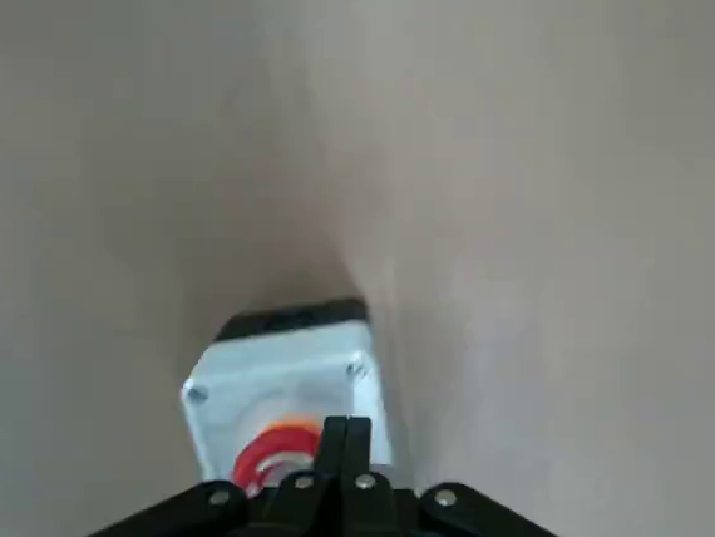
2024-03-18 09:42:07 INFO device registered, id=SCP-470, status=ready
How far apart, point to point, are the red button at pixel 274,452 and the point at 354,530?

3.0 inches

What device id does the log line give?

The device id is SCP-470.

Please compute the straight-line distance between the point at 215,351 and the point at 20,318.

4.3 inches

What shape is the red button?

Round

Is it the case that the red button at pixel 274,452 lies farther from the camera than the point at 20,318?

no

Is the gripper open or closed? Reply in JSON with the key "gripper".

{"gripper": "closed"}

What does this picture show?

A black gripper is in front of a white and black box with a red button on it, set against a plain, pale surface.

